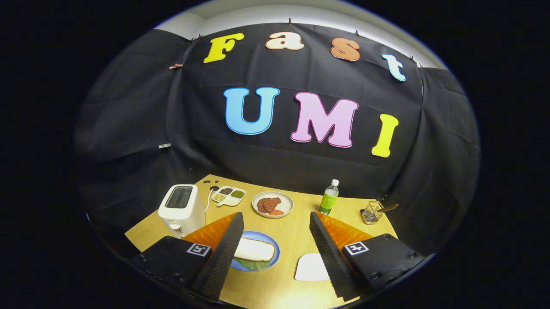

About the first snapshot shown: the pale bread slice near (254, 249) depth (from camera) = 0.36 m
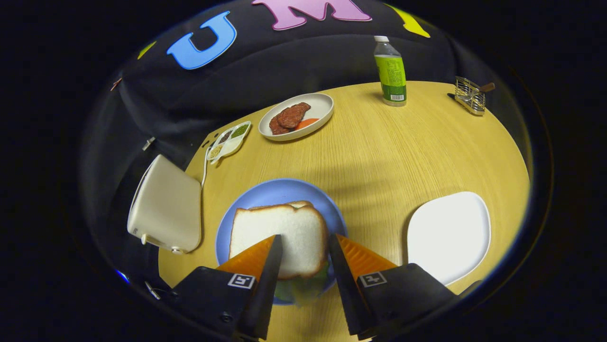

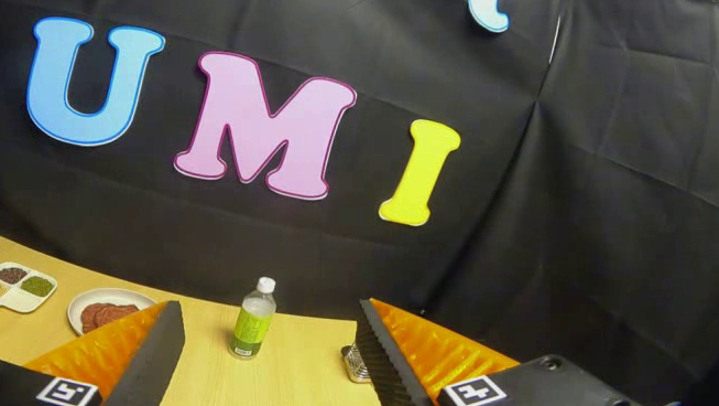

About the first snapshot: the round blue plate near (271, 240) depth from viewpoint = 0.42 m
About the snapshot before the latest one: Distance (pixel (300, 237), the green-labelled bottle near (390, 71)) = 0.37 m
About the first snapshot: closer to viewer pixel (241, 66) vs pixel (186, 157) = pixel (241, 66)
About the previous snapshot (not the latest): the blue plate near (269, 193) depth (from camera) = 0.24 m
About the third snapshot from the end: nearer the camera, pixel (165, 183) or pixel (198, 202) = pixel (198, 202)
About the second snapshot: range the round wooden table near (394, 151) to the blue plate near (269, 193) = 0.22 m
